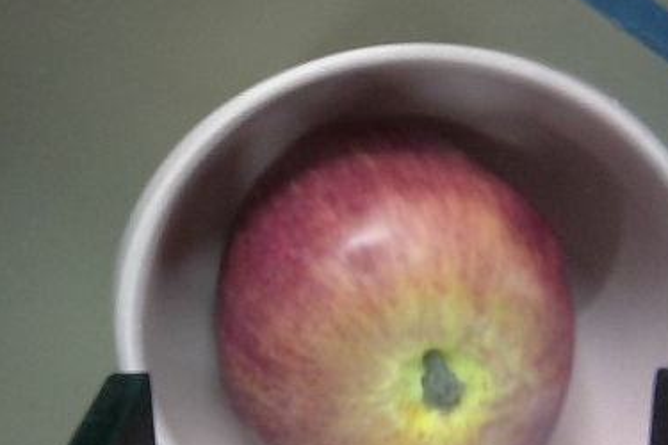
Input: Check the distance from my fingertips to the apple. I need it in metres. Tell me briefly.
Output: The separation between the fingertips and the apple measures 0.017 metres.
